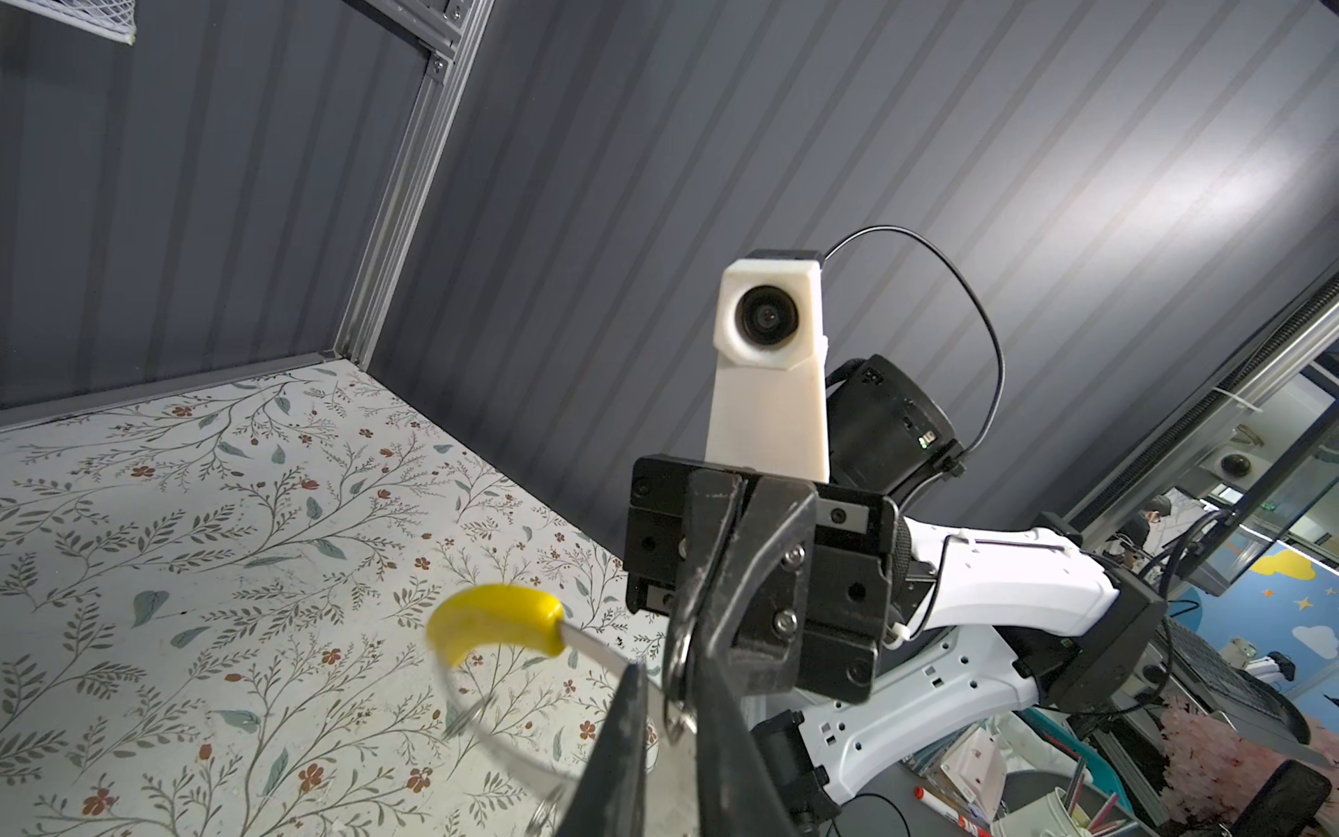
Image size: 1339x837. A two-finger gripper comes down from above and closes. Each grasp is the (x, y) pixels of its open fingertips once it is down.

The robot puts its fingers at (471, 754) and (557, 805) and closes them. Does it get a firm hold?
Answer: Yes

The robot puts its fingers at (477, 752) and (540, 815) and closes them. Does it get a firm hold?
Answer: Yes

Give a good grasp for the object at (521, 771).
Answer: [[501, 806], [537, 743]]

